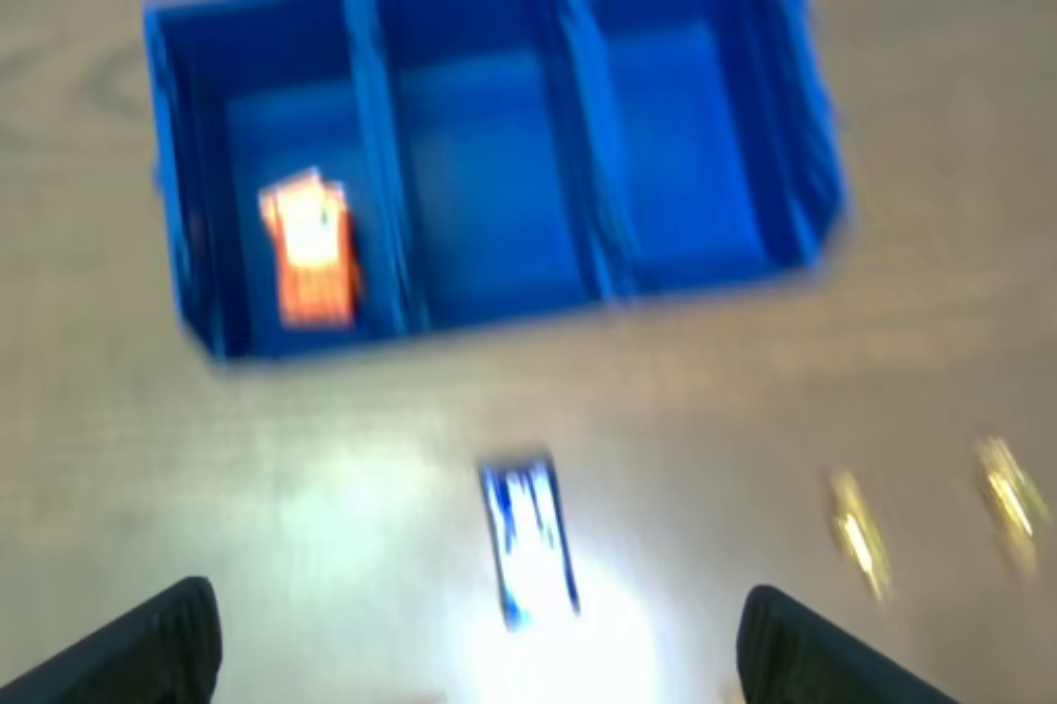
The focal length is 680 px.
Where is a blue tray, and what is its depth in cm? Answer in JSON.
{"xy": [689, 180], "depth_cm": 37.6}
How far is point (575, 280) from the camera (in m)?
0.370
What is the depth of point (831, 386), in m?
0.366
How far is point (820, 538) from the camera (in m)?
0.356
